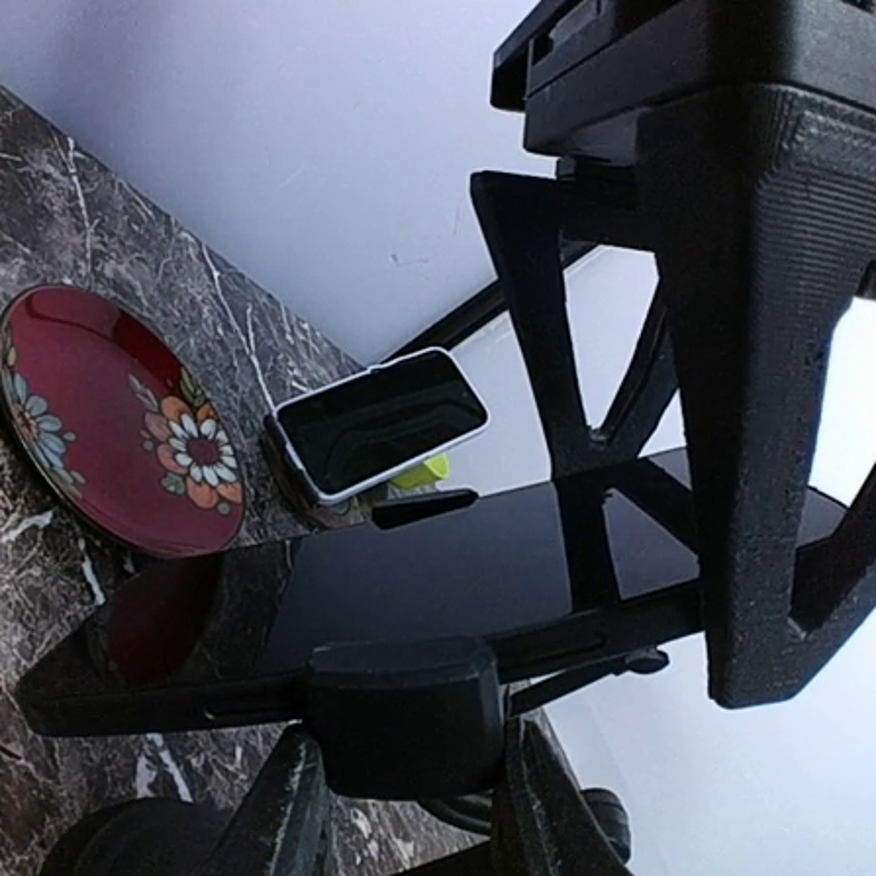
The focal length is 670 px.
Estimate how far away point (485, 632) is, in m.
0.091
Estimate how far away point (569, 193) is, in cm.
13.9
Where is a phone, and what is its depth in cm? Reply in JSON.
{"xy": [369, 428], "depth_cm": 45.4}
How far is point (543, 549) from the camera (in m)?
0.114
